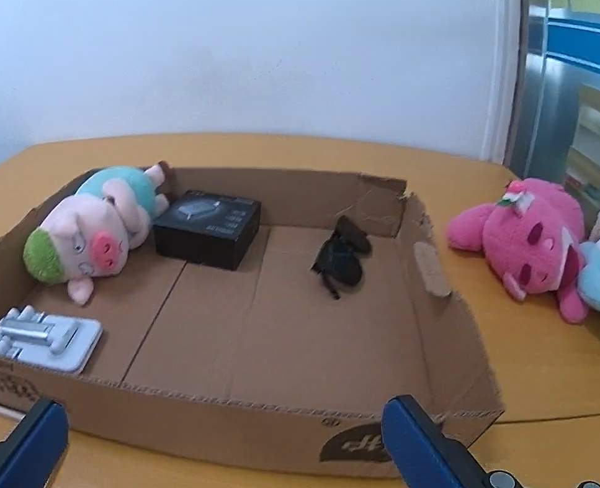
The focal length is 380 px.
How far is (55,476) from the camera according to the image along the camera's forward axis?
19.1cm

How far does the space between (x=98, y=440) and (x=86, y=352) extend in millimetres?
80

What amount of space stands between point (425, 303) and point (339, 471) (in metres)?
0.188

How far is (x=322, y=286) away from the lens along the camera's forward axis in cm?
40.4

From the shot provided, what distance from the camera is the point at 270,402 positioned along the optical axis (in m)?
0.273

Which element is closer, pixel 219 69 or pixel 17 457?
pixel 17 457

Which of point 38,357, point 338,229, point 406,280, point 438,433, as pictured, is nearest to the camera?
point 438,433

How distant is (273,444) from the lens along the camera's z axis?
7.88 inches

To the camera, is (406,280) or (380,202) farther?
(380,202)

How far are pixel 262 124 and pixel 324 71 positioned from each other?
0.210m

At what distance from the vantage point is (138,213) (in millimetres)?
395

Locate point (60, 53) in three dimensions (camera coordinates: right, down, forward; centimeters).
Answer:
(-60.9, -54.9, 79.3)

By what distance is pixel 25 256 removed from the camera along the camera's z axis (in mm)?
318

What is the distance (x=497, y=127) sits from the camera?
907 millimetres

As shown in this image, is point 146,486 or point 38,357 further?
point 38,357

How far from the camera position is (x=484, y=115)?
2.949 feet

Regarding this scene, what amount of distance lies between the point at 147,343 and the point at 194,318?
0.171ft

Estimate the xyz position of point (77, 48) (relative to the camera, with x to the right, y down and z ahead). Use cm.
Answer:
(-55.2, -54.6, 79.3)

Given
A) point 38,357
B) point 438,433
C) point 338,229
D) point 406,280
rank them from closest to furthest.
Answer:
point 438,433 → point 38,357 → point 406,280 → point 338,229

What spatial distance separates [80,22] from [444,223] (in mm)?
969

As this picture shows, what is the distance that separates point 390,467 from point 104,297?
316 mm

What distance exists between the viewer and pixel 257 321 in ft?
1.146

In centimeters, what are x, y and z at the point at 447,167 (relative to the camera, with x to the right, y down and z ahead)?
(34.9, -18.2, 83.8)
